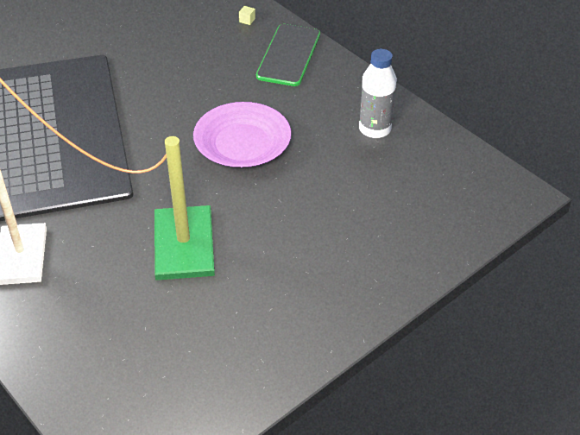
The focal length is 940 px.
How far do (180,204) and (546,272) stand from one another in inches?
43.08

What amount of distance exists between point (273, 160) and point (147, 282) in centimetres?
28.3

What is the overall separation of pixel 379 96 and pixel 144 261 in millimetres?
417

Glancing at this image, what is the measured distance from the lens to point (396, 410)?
179.5 centimetres

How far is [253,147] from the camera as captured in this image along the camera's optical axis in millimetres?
1403

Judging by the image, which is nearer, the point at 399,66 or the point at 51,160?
the point at 51,160

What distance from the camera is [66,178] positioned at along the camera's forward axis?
134.5 cm

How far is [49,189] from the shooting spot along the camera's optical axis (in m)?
1.33

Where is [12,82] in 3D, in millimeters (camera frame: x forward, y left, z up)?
(1492, 439, 214)

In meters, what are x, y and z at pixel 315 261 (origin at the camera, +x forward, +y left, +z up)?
(1.254, -0.034, -0.058)

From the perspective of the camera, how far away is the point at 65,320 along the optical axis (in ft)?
3.89

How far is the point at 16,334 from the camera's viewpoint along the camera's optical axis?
3.841ft

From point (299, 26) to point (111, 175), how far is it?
1.516 ft

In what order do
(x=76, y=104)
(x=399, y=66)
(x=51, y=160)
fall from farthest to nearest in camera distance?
(x=399, y=66) > (x=76, y=104) > (x=51, y=160)

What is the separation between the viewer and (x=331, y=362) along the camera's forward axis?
3.746 ft

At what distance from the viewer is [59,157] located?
1.37 metres
